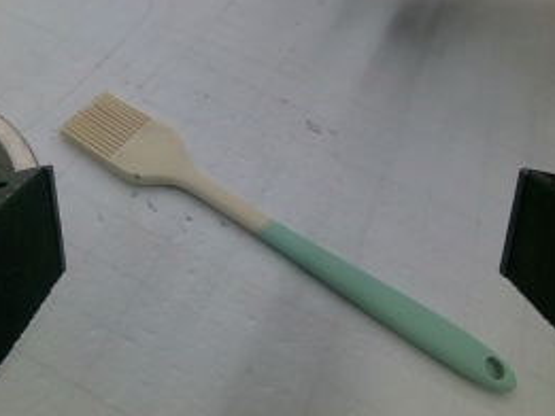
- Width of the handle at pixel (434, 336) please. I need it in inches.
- ~0.5 in.
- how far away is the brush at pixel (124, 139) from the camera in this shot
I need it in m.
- ~0.199 m.
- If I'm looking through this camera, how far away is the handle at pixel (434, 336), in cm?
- ~17.0 cm.
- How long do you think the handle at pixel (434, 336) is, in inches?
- ~4.2 in.
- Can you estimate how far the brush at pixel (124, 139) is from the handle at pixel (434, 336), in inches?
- ~5.7 in.
